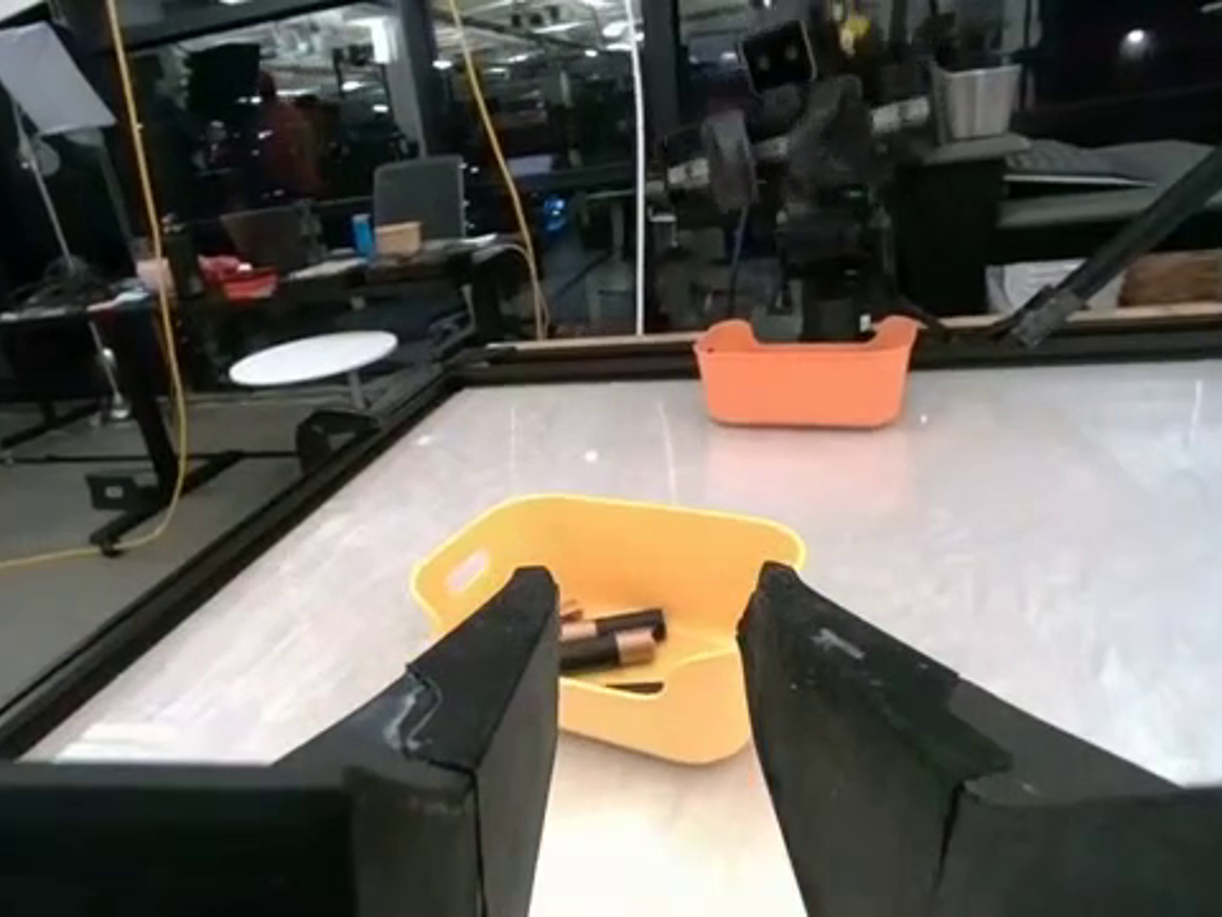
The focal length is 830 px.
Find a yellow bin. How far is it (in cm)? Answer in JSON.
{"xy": [637, 556], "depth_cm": 39.6}
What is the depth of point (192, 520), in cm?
290.9
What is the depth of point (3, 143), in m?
3.652
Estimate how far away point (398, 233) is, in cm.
256.3
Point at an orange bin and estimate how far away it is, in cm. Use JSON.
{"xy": [775, 383], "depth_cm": 60.7}
